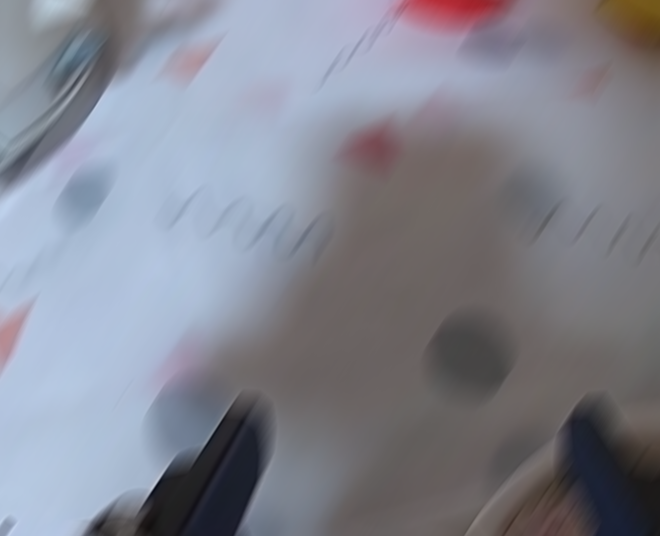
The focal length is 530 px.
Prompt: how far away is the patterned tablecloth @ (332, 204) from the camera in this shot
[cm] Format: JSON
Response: {"result_cm": 21.1}

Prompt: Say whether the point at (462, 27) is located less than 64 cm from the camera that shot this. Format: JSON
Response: {"result": true}

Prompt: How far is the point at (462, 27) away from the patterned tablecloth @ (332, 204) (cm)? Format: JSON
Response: {"result_cm": 14.6}

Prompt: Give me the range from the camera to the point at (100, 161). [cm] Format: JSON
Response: {"result_cm": 22.5}

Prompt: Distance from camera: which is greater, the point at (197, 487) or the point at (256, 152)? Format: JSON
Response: {"result": "point at (256, 152)"}

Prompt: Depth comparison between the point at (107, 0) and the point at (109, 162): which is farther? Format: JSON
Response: {"result": "point at (107, 0)"}

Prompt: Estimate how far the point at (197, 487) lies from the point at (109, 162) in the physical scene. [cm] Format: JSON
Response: {"result_cm": 18.2}

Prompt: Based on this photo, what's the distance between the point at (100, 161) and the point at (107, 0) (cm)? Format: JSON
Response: {"result_cm": 14.2}

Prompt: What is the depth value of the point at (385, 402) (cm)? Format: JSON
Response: {"result_cm": 17.4}

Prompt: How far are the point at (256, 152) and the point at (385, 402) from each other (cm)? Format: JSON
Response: {"result_cm": 12.0}

